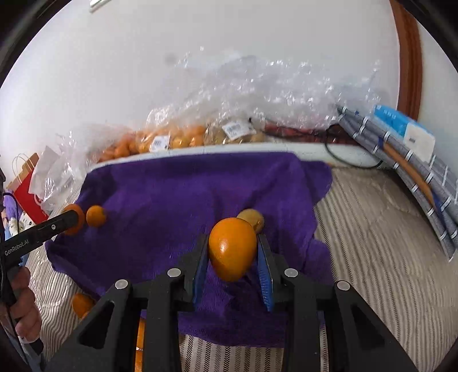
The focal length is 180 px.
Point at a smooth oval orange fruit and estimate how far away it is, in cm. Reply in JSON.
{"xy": [232, 249], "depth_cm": 10.1}
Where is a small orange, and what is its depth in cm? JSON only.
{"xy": [95, 215], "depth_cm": 19.5}
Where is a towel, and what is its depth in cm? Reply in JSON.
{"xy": [171, 195], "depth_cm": 23.6}
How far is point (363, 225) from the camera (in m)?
0.16
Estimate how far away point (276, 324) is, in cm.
9.0
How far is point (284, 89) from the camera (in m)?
0.29
